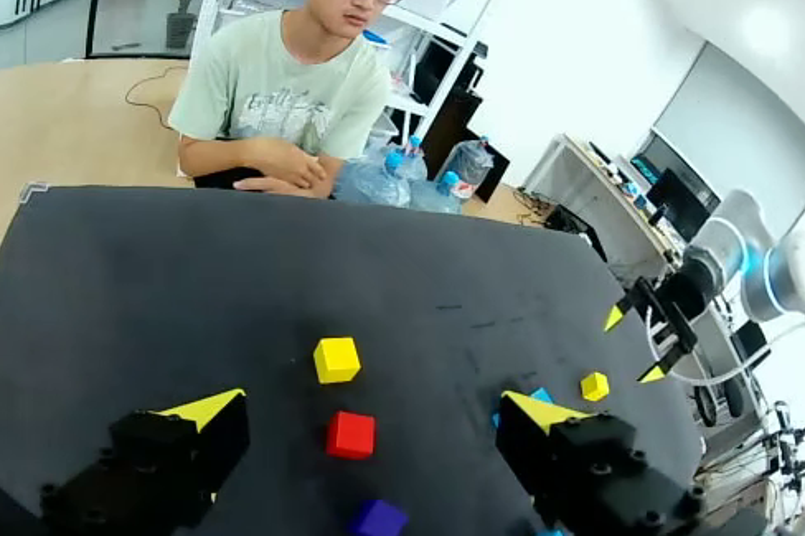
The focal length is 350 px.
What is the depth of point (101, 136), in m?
1.440
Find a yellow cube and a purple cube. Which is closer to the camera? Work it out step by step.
Yellow cube: at (335, 357), depth ≈ 28.5 cm
Purple cube: at (380, 521), depth ≈ 20.2 cm
Comparison: 20.2 < 28.5
Answer: purple cube
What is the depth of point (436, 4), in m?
1.147
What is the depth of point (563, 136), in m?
2.516
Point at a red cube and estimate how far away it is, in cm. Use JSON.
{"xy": [350, 434], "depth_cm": 24.4}
